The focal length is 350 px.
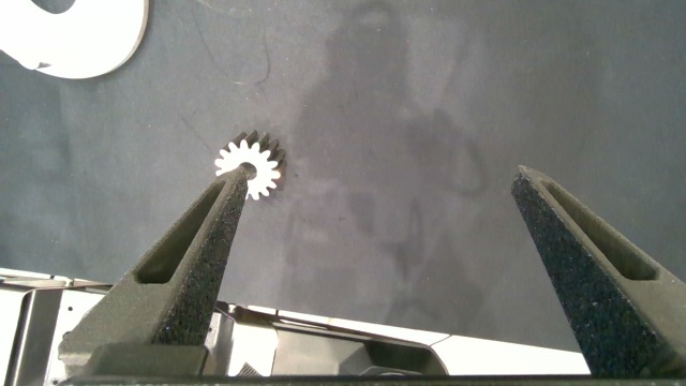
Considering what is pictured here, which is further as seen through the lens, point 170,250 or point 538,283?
point 538,283

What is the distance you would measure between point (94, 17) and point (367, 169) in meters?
0.233

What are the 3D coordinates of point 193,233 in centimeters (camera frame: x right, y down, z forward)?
(-4.2, 1.1, 9.4)

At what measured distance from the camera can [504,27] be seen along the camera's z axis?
9.91 inches

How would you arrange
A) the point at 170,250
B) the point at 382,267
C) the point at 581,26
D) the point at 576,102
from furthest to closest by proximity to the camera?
the point at 382,267 > the point at 576,102 > the point at 581,26 > the point at 170,250

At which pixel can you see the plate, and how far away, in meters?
(75, 36), 0.258 meters

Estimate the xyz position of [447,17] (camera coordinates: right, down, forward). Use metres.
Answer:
(0.072, -0.127, 0.250)

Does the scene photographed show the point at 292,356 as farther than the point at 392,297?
Yes

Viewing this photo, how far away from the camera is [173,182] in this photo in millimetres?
314

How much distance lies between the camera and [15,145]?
305 mm

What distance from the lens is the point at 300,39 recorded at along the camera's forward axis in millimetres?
260

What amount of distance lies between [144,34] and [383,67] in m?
0.184

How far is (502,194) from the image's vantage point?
0.307 metres

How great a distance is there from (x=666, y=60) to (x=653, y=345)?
0.291 m

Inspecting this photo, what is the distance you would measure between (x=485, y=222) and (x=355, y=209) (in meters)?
0.120

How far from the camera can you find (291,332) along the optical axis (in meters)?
0.445

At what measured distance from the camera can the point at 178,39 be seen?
0.263 m

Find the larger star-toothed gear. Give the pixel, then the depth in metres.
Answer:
(259,163), 0.271 metres

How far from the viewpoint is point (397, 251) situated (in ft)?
1.105
